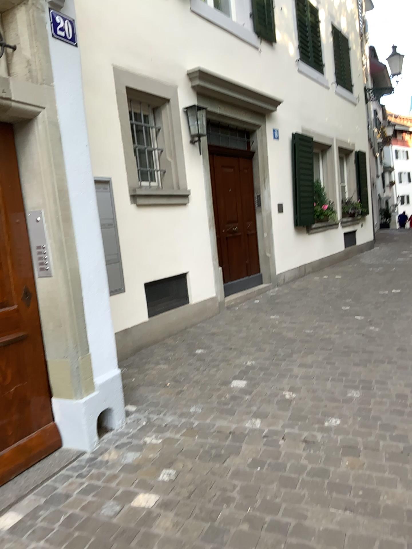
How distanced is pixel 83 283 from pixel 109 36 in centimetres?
267

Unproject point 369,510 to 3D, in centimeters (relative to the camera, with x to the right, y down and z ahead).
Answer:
(68, 100, 190)

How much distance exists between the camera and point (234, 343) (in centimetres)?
441

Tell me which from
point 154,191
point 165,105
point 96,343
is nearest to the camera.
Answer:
point 96,343

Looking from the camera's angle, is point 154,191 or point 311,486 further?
point 154,191

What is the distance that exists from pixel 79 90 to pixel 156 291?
7.98ft

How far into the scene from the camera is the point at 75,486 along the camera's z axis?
2.23 metres

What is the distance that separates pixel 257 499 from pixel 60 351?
127 centimetres

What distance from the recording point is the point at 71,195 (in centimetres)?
259

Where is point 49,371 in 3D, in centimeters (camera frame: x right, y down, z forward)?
(-86, 56, 252)

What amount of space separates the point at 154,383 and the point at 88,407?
38.0 inches

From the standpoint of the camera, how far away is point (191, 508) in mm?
1998

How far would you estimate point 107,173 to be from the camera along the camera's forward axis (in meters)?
4.06

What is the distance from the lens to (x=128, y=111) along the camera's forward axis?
179 inches

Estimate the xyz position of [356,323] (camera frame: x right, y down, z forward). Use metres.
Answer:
(1.59, 0.58, 4.82)

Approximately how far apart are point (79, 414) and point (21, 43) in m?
2.00

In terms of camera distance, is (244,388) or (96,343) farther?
(244,388)

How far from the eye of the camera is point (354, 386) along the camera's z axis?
10.6 feet

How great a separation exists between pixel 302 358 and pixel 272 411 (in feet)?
3.48

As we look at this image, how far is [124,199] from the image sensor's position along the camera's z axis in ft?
13.8

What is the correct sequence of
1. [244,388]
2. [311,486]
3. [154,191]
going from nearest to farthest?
[311,486] < [244,388] < [154,191]

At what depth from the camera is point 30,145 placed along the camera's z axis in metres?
2.38

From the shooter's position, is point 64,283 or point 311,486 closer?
point 311,486
